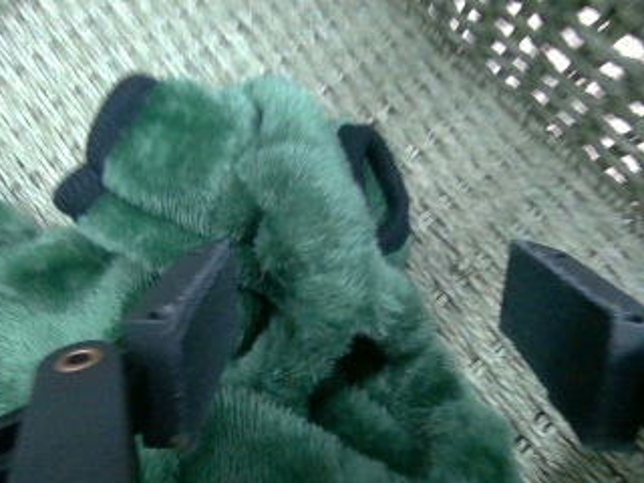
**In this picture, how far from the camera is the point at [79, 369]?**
That's 0.063m.

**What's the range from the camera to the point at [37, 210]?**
0.191m or so.

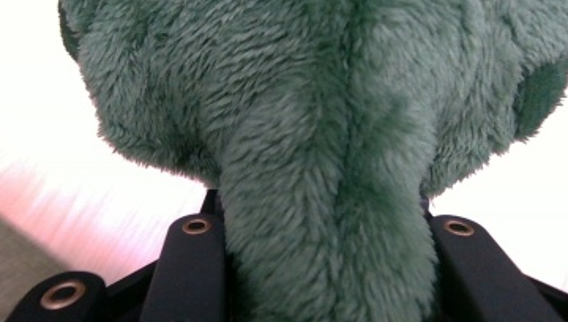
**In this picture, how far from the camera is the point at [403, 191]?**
That's 0.070m.

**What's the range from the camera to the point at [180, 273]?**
0.063m or so.

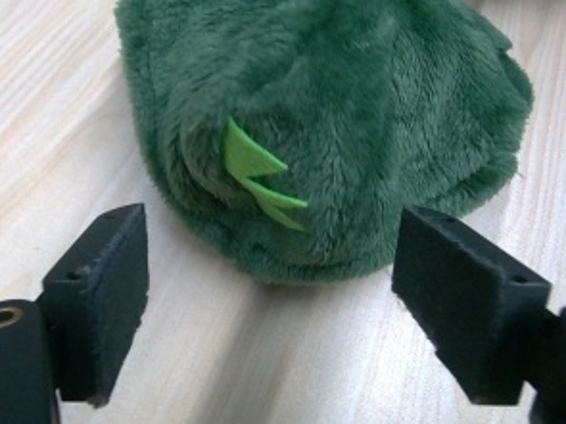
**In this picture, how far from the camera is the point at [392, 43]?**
That's 0.126m.

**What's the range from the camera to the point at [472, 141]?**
0.137m or so.

